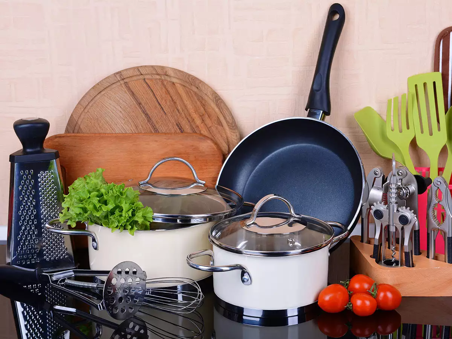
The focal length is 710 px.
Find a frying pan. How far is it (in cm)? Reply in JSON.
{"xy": [303, 153], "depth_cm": 119.1}
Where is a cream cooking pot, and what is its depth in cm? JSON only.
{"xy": [167, 226], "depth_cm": 101.7}
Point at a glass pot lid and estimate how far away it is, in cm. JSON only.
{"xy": [271, 232], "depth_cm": 95.1}
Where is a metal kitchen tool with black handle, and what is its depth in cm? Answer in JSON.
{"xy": [34, 201], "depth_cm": 109.9}
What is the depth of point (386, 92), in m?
1.19
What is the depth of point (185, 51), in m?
1.20
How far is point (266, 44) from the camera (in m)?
1.19
